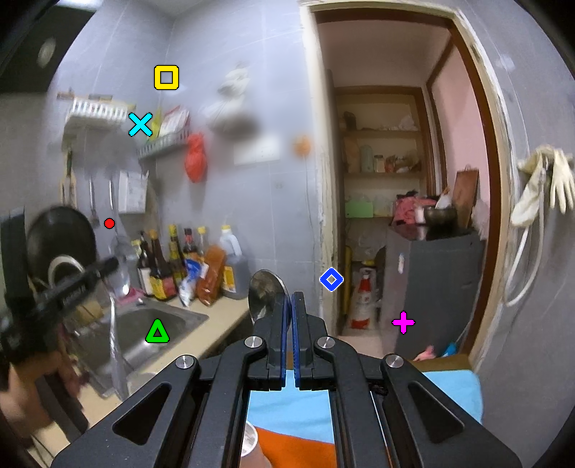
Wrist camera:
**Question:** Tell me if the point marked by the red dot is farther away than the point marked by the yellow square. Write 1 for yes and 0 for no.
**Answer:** 0

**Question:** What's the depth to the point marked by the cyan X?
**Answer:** 74.1 cm

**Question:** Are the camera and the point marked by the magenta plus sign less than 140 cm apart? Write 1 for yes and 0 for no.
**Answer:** 1

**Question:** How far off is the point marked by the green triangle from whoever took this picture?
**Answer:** 66.1 cm

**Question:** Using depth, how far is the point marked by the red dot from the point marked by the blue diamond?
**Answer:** 87.1 cm

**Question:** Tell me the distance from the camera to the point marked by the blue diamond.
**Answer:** 73.7 cm

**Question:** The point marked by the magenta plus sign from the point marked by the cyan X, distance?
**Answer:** 163.7 cm

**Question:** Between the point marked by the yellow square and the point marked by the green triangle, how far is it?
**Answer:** 116.1 cm

